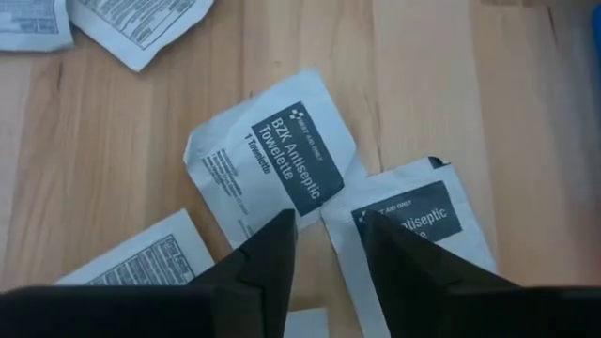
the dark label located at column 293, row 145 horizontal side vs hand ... Left
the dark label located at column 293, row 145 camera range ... 10.6 centimeters
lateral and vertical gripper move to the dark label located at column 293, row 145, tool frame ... Left 1.3 centimeters and up 2.7 centimeters
